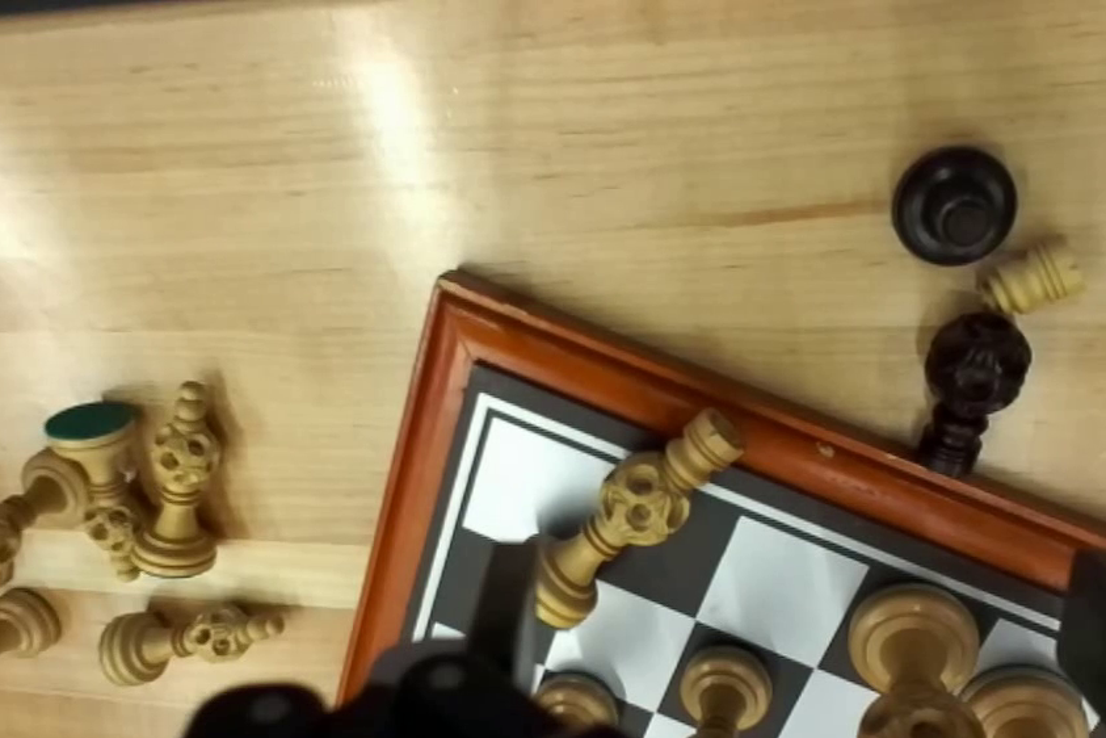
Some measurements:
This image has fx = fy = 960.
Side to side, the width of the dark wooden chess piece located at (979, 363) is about 2.1 cm.
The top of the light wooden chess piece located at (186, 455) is 2.7 cm above the table.
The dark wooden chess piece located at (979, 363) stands 2.3 cm high.
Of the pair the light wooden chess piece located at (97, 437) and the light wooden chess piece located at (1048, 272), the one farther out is the light wooden chess piece located at (97, 437).
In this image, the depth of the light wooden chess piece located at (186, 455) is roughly 32.6 cm.
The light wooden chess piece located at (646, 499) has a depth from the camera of 26.3 cm.
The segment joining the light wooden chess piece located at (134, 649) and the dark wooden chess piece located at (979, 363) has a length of 31.2 cm.
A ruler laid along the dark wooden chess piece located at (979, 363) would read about 4.6 cm.
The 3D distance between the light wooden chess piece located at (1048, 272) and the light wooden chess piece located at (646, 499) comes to 11.9 cm.
